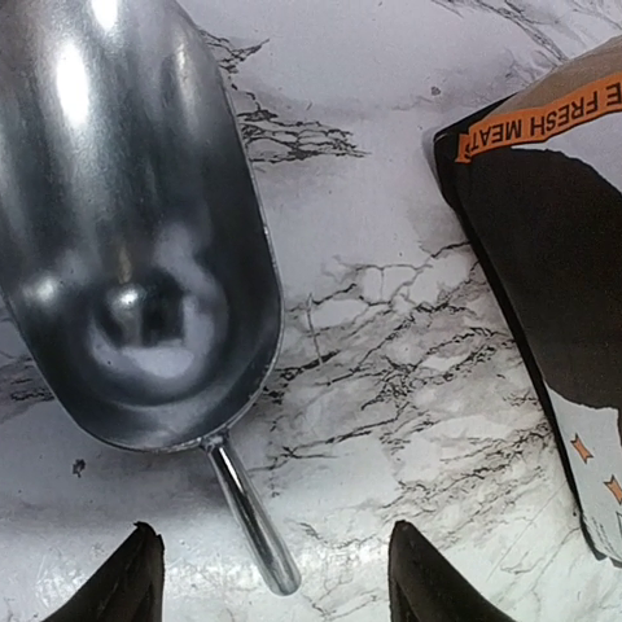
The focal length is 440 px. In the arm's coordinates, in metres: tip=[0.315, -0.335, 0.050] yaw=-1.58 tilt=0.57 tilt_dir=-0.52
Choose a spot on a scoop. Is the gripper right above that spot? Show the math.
Scoop: pixel (100, 158)
Spot straight below the gripper: (239, 497)
Gap right in the image ≈ -0.037 m
Gap up in the image ≈ 0.085 m
Image right, in the arm's axes = (cos(yaw), sin(yaw)) = (cos(-1.58), sin(-1.58)) = (-0.009, -1.000)
Image up, in the arm's axes = (-sin(yaw), cos(yaw)) = (1.000, -0.009)
Move = gap right × image right + gap up × image up = -0.037 × (-0.009, -1.000) + 0.085 × (1.000, -0.009) = (0.085, 0.036) m
New position = tip + move = (0.315, -0.335) + (0.085, 0.036) = (0.400, -0.299) m
Length of the move = √(0.085² + 0.036²) = 0.092 m
Lined up (within 0.02 m)? 0.092 ≥ 0.02, so no
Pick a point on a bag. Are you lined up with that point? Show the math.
Bag: pixel (557, 178)
Spot straight below the gripper: (239, 497)
Gap right in the image ≈ 0.085 m
Gap up in the image ≈ 0.095 m
Image right, in the arm's axes = (cos(yaw), sin(yaw)) = (cos(-1.58), sin(-1.58)) = (-0.009, -1.000)
Image up, in the arm's axes = (-sin(yaw), cos(yaw)) = (1.000, -0.009)
Move = gap right × image right + gap up × image up = 0.085 × (-0.009, -1.000) + 0.095 × (1.000, -0.009) = (0.094, -0.086) m
New position = tip + move = (0.315, -0.335) + (0.094, -0.086) = (0.409, -0.421) m
Length of the move = √(0.094² + (-0.086)²) = 0.127 m
Lined up (within 0.02 m)? 0.127 ≥ 0.02, so no
